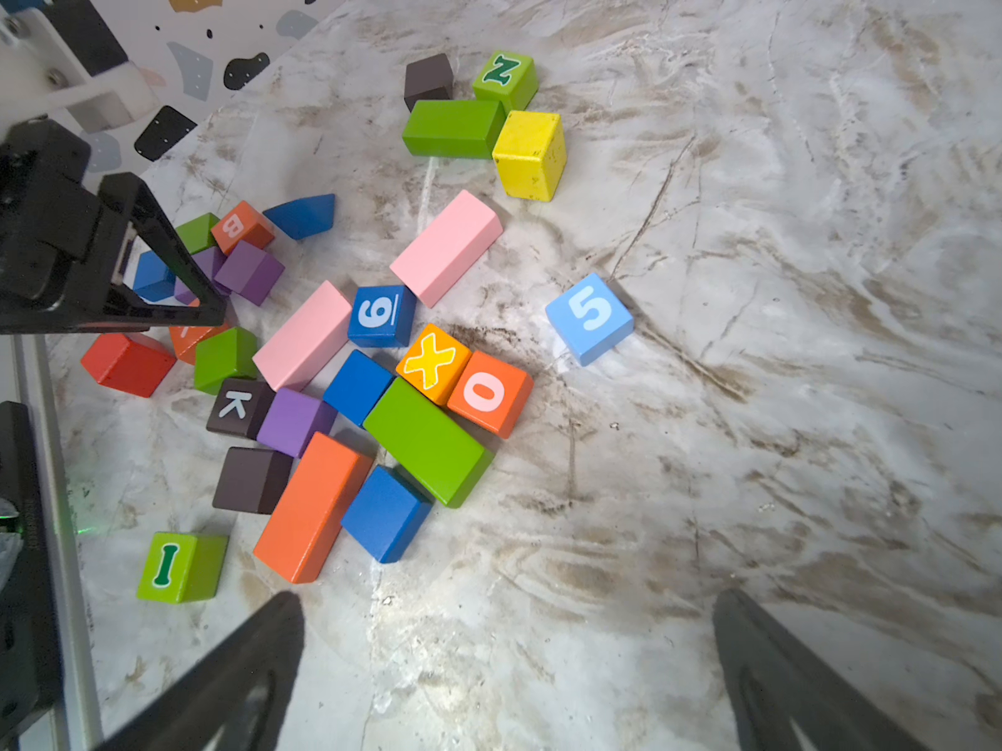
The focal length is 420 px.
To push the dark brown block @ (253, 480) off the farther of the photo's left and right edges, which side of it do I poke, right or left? left
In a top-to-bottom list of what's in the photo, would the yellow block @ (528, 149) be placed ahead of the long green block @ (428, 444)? yes
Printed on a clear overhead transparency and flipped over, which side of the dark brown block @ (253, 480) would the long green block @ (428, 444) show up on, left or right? left
